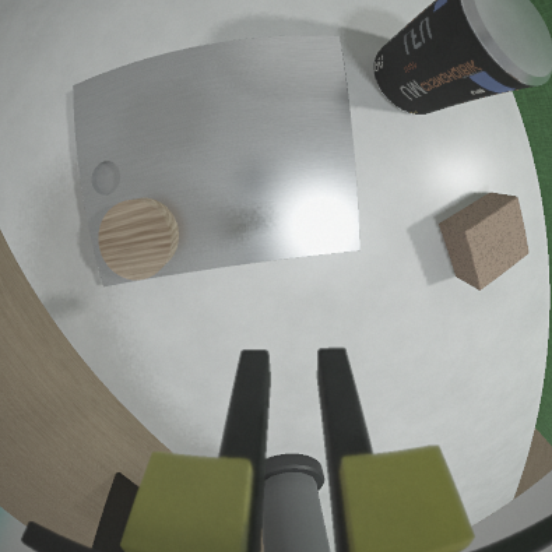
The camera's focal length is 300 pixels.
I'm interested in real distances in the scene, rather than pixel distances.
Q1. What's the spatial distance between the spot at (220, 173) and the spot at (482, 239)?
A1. 20.2 cm.

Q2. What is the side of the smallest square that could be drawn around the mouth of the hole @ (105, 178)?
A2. 2.5 cm.

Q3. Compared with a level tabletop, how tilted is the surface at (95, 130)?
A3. 0 degrees.

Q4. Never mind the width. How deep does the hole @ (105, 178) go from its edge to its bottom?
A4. 0.8 cm.

